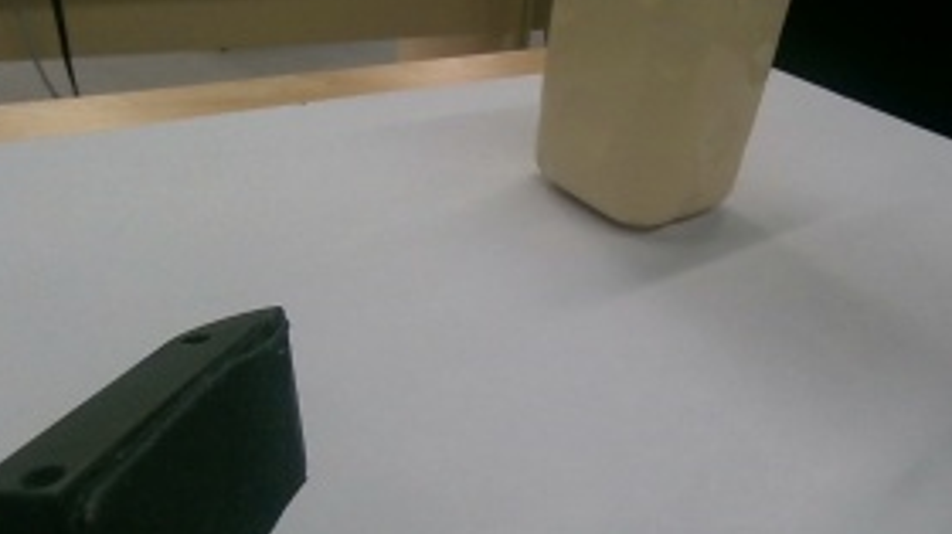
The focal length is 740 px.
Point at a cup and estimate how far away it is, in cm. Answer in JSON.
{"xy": [664, 22], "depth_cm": 28.9}
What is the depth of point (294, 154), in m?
0.35
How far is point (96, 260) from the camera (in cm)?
26.4
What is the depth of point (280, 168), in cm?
34.1
